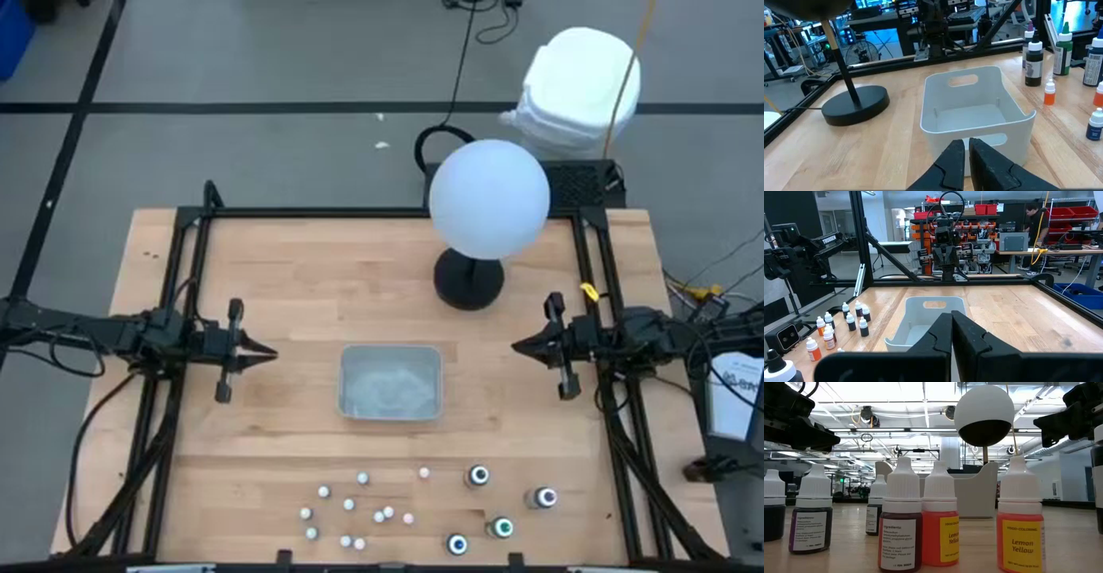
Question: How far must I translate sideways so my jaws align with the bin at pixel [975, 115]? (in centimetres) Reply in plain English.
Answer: The lateral shift required before the jaws line up with the bin at pixel [975, 115] is 4.8 centimetres to the right.

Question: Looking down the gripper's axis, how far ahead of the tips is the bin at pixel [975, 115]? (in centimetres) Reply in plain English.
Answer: Only counting the approach direction, the bin at pixel [975, 115] is forward of the fingertip plane by 27.3 centimetres.

